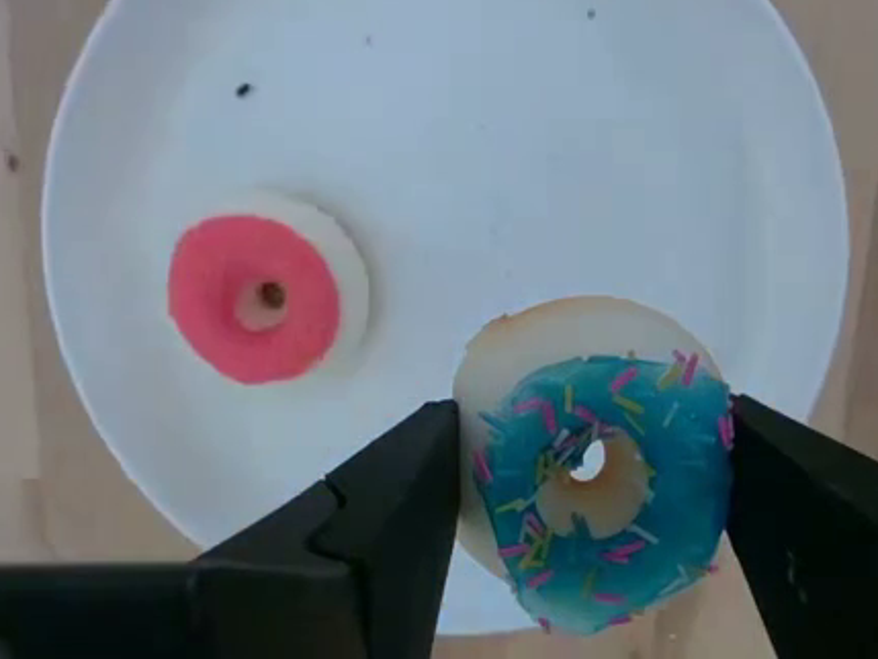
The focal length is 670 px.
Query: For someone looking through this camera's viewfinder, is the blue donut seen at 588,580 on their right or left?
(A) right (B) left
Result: A
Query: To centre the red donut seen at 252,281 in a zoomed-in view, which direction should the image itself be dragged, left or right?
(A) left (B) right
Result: B
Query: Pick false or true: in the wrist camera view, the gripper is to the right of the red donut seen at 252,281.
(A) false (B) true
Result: B
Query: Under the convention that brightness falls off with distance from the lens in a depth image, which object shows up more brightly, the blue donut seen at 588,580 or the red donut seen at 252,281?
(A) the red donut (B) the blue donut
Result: B
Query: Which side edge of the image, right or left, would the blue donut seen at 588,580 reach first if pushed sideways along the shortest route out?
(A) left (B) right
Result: B
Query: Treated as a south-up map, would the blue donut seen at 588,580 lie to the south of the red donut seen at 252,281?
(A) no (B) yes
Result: A
